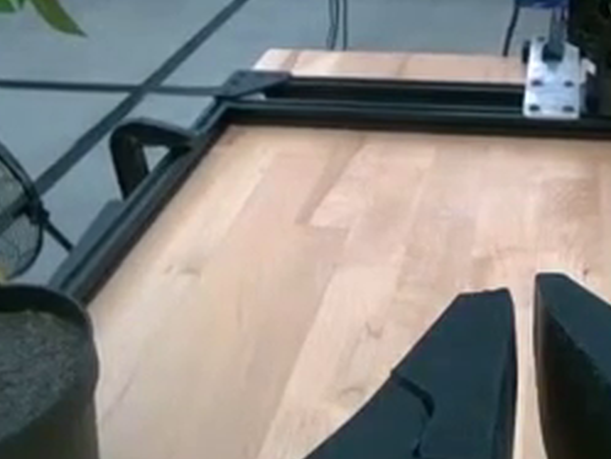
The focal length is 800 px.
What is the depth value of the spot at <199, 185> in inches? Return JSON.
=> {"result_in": 27.5}
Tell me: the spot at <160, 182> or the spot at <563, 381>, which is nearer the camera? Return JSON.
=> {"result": "spot at <563, 381>"}
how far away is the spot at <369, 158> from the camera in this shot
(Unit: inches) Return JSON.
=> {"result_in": 27.5}
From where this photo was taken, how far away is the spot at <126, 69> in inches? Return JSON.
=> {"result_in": 125.9}
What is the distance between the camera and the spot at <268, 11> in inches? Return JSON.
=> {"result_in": 141.3}
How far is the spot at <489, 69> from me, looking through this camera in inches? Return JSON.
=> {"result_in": 31.5}
